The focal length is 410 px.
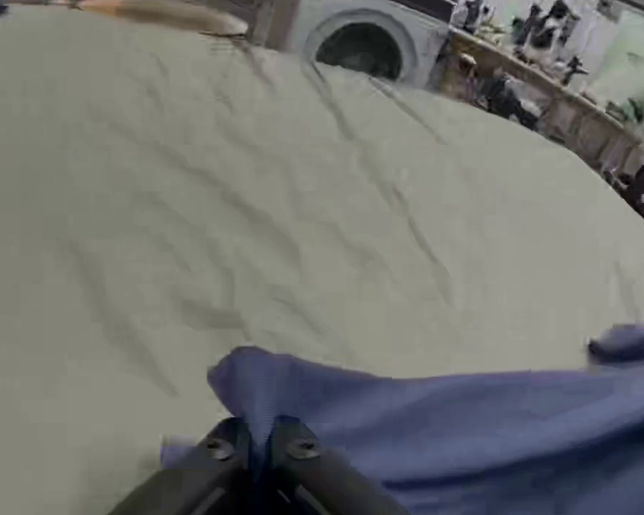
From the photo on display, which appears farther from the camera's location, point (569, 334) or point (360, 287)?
point (569, 334)

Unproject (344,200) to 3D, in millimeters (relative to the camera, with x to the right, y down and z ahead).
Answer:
(25, -61, 444)

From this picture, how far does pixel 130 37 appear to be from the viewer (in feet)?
2.099

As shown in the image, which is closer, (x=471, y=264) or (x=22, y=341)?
(x=22, y=341)

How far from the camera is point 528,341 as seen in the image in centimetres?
38.9

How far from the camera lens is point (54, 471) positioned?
0.515 feet

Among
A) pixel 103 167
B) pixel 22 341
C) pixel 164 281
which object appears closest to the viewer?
pixel 22 341

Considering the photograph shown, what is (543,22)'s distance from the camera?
3566mm

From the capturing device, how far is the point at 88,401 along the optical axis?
7.50 inches

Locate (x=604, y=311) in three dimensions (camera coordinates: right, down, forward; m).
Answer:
(0.402, 0.079, 0.501)

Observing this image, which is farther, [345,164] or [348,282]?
[345,164]

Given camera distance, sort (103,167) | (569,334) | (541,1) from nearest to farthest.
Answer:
(103,167) < (569,334) < (541,1)

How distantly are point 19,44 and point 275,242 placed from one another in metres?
0.547

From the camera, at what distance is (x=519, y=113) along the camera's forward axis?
416.5cm

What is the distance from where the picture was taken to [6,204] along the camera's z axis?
0.252m

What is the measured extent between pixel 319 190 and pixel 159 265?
0.214 m

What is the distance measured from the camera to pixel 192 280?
0.281 m

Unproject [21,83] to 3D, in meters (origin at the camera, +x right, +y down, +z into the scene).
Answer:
(-0.364, -0.216, 0.384)

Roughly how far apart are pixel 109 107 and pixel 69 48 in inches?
9.45

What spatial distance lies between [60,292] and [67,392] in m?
0.072

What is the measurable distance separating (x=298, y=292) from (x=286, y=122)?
0.317 m

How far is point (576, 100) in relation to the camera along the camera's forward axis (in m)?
1.755

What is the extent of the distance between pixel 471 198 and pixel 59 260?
0.535 meters
